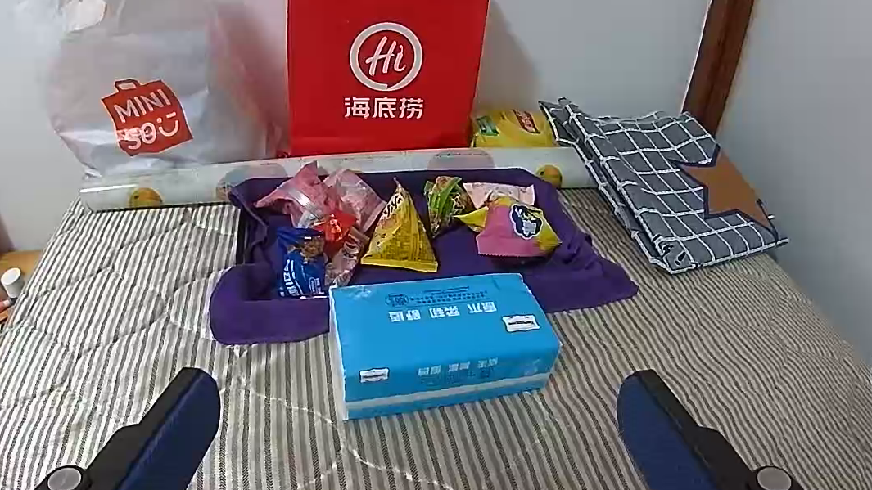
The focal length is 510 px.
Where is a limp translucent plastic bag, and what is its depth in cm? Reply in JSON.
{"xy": [133, 66], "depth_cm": 44.9}
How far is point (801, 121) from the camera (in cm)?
58.3
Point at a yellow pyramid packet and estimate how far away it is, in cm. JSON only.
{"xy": [401, 230], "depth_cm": 47.3}
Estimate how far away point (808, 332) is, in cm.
44.2
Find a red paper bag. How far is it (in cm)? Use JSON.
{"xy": [387, 50], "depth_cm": 55.5}
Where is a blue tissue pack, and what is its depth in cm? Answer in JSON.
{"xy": [440, 340], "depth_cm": 33.4}
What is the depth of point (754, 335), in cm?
43.5
